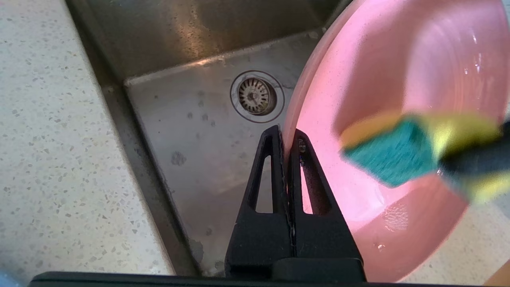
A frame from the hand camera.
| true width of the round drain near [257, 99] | 11 cm |
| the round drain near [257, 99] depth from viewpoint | 54 cm |
